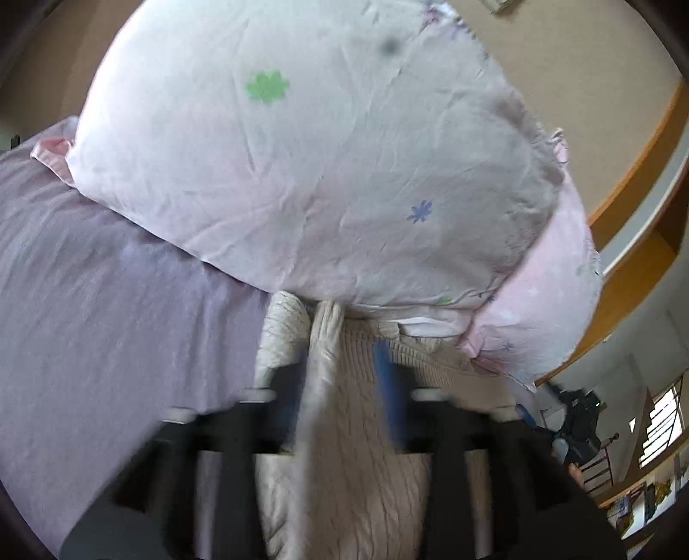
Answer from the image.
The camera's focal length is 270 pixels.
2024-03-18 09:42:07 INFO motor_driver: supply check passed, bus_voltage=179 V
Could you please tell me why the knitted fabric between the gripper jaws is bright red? The knitted fabric is actually cream or beige, not bright red.
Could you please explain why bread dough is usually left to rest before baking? Resting gives the yeast time to produce gas, which makes the dough rise and the bread lighter.
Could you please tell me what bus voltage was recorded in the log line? The recorded bus voltage was 179 V.
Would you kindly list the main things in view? Pillows, a purple sheet, a cream knitted garment, gripper jaws
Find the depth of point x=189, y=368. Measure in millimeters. It's roughly 141 mm from the lens.
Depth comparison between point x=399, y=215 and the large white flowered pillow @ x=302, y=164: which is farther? Point x=399, y=215 is the more distant one.
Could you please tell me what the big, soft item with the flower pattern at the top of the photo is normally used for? Resting one's head on
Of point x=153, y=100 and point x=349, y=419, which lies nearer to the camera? I'd say point x=153, y=100.
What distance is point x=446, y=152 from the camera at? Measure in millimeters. Roughly 167 mm from the viewpoint.
